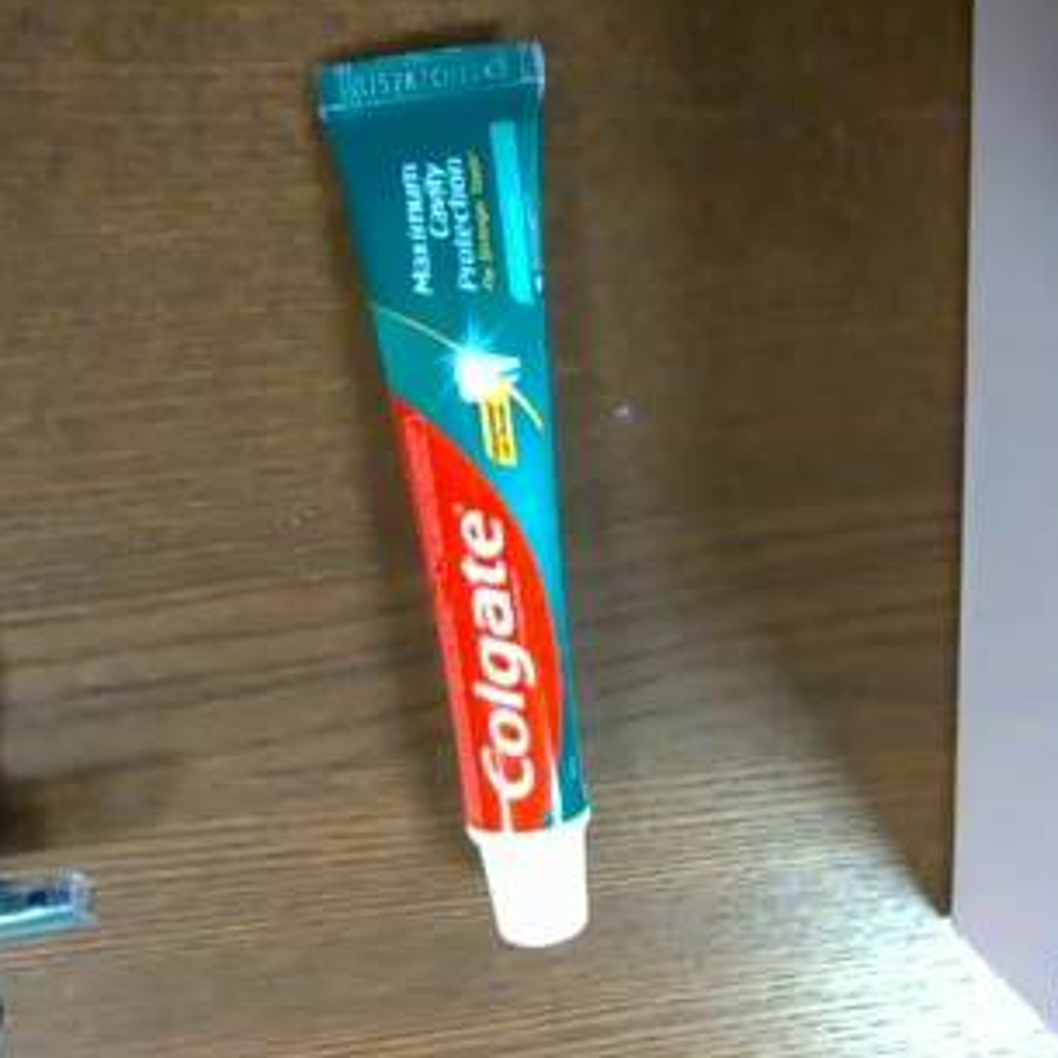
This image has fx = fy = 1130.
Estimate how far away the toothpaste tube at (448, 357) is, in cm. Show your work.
Physical size ≈ 12.6 cm
Opposite edges: (430, 52), (477, 845)
Size in the image = √((477 - 430)² + (845 - 52)²) = 794 px
Depth = focal length × physical size / size in the image = 1130 × 12.6 / 794 = 17.9 cm
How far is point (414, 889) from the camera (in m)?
0.21
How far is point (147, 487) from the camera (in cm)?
18.2
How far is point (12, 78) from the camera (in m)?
0.17
